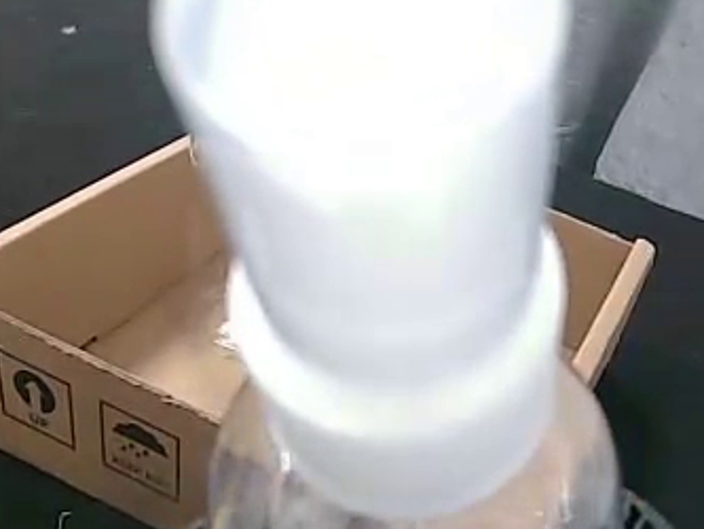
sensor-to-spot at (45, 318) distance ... 28.4 centimeters
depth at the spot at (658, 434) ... 30.4 centimeters
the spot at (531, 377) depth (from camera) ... 7.7 centimeters
